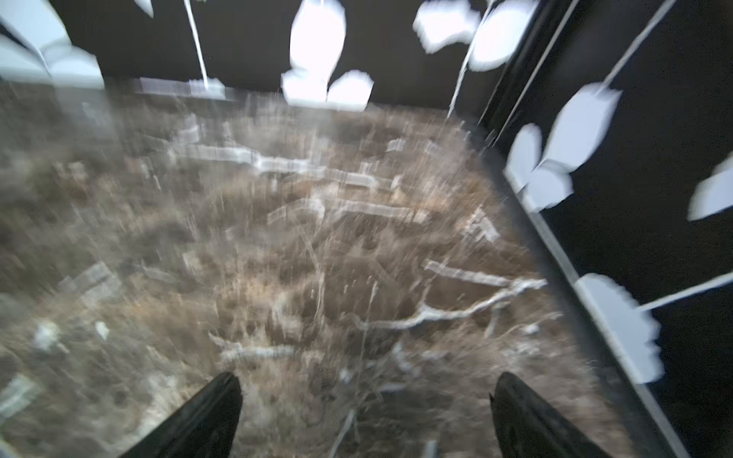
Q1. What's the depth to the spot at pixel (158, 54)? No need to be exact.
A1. Its depth is about 34 cm.

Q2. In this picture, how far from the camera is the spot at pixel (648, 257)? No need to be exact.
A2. The camera is 24 cm from the spot at pixel (648, 257).

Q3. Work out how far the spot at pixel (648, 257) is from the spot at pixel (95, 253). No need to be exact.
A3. Roughly 49 cm in a straight line.

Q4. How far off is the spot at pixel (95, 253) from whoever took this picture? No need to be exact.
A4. Roughly 21 cm.

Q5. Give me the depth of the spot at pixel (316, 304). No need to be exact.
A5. The spot at pixel (316, 304) sits about 20 cm away.

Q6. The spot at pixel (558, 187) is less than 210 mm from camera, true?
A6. No

